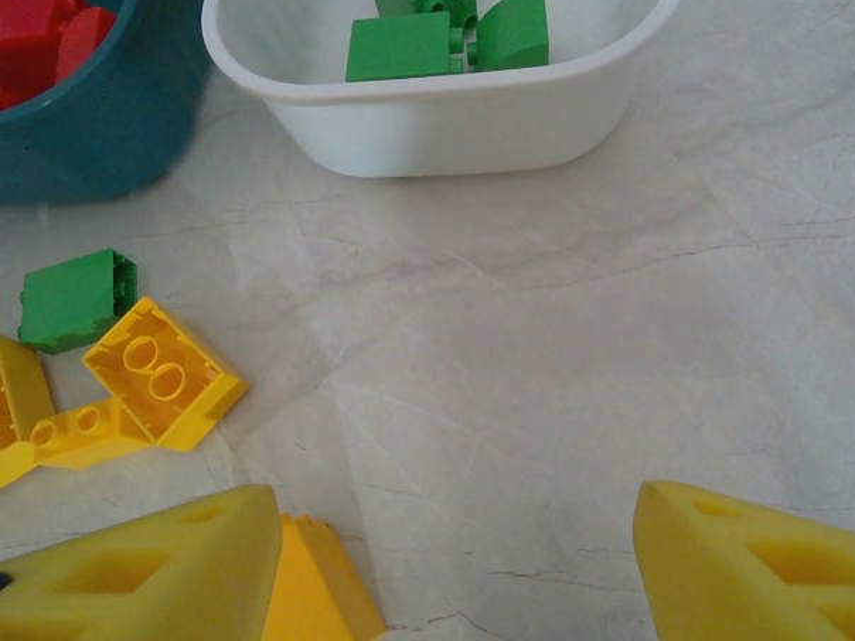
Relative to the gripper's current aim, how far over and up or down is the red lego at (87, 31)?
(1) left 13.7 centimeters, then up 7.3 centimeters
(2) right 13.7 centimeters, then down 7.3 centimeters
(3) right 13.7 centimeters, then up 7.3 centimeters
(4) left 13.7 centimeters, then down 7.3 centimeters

1

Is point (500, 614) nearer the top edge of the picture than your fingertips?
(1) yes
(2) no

2

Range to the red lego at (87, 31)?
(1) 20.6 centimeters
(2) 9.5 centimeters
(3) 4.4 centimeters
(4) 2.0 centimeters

1

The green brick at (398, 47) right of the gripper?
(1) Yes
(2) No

2

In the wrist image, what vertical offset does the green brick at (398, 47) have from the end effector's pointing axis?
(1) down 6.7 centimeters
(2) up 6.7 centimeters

2

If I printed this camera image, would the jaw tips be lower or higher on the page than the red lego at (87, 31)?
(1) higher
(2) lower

2

